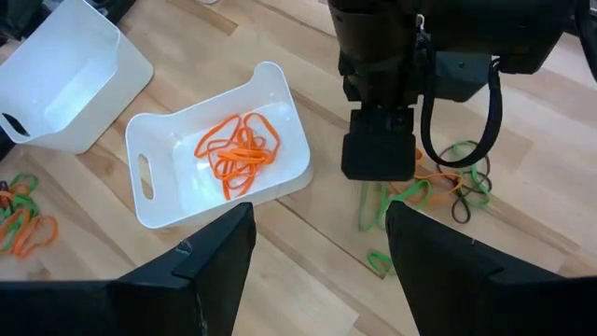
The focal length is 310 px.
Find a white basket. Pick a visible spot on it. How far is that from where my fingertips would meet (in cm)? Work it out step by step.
Where the fingertips would meet: at (327, 219), depth ≈ 10.9 cm
White basket: at (77, 71), depth ≈ 49.2 cm
Ahead = object depth − fingertip depth = 49.2 − 10.9 = 38.3 cm
Right of the fingertips ≈ -36.9 cm
Down from the fingertips ≈ -17.5 cm
Distance = √(ahead² + right² + down²) = √(38.3² + (-36.9)² + (-17.5)²) = 56.0 cm
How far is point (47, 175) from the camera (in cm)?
46.0
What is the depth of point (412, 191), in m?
0.344
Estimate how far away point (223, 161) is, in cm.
39.8
